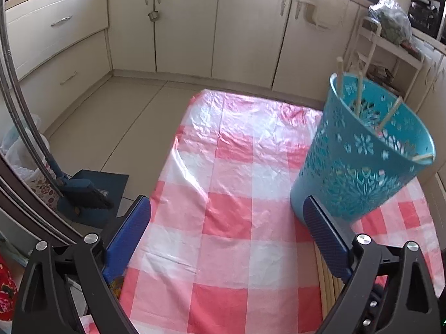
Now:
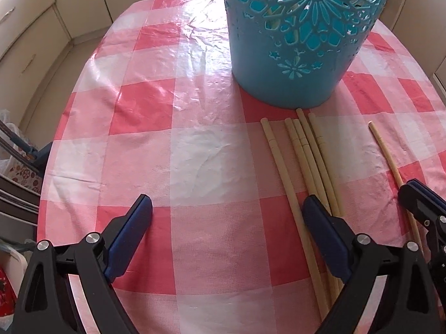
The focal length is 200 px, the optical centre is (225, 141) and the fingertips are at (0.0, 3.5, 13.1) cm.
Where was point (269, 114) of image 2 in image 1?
[309, 236]
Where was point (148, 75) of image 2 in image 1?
[231, 189]
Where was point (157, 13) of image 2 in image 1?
[230, 117]
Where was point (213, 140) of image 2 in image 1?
[276, 251]
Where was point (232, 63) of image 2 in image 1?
[292, 195]
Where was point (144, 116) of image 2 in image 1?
[230, 226]
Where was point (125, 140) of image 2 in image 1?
[216, 240]
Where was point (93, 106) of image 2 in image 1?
[184, 202]
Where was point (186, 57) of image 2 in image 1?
[258, 179]
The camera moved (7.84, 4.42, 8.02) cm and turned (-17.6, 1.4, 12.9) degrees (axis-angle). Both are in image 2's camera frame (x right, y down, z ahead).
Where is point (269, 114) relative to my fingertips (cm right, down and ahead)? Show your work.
In image 1: (309, 236)
Lens distortion: too large to triangulate
Depth ~ 15.1 cm
Right of the camera = (x - centre x) * depth / focal length = (269 - 225) * 15.1 / 200 = 3.3 cm
Down from the camera = (y - centre y) * depth / focal length = (114 - 141) * 15.1 / 200 = -2.0 cm
From the fingertips = (right, down, depth) - fingertips = (3.3, -2.0, 15.1) - (0.0, 3.5, 13.1) = (3.3, -5.5, 2.0) cm
Between the fingers? no
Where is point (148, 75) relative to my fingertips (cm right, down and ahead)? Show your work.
In image 1: (231, 189)
Lens distortion: too large to triangulate
Depth ~ 17.2 cm
Right of the camera ~ -7.3 cm
Down from the camera ~ -6.3 cm
From the fingertips = (right, down, depth) - fingertips = (-7.3, -6.3, 17.2) - (0.0, 3.5, 13.1) = (-7.3, -9.8, 4.1) cm
Between the fingers? no
